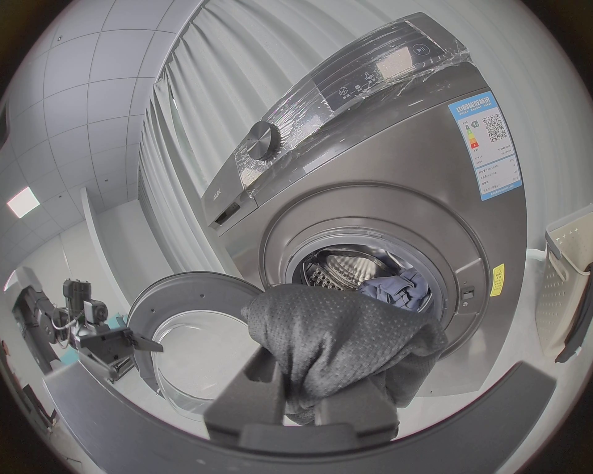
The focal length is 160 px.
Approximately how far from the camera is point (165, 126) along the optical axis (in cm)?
109.9

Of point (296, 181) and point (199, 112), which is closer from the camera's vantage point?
point (296, 181)

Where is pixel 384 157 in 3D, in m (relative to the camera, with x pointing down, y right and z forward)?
(-0.090, 0.099, 0.157)

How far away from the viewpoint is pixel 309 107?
16.9 centimetres

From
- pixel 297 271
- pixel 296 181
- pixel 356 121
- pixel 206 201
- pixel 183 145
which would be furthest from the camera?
pixel 183 145

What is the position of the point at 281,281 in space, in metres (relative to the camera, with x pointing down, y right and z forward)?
(0.107, -0.036, 0.369)

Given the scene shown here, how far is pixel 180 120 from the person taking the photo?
3.373 feet

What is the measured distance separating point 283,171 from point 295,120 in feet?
0.247

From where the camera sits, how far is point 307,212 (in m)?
0.253

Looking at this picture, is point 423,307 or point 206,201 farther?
point 206,201

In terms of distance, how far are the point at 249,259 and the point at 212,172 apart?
3.290 ft

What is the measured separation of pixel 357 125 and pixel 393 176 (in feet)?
0.236

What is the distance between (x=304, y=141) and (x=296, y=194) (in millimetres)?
79

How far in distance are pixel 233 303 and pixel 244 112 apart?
0.996 m

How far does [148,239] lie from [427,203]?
4484 millimetres

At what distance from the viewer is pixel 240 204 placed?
0.310 meters

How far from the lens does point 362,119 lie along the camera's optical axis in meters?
0.148

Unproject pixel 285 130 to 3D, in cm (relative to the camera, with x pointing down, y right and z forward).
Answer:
(-14.6, -1.5, 19.7)

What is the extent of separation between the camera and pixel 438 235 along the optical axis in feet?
0.533

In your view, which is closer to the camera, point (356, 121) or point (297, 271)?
point (356, 121)

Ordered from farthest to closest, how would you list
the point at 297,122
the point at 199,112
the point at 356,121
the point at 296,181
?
the point at 199,112, the point at 296,181, the point at 297,122, the point at 356,121

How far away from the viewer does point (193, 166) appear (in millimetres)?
1157

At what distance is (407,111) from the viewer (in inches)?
4.77
